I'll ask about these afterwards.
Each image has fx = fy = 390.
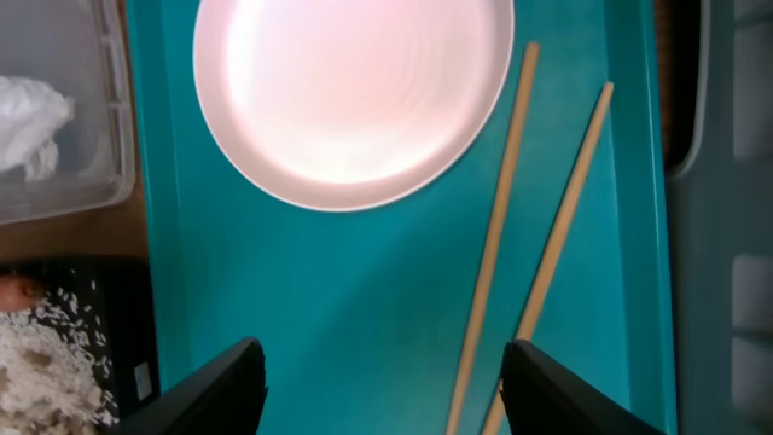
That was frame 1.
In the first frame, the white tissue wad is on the left.
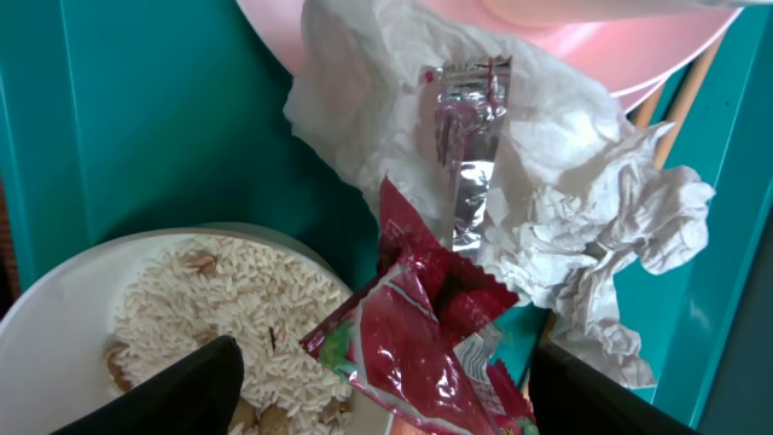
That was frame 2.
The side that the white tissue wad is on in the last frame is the right.
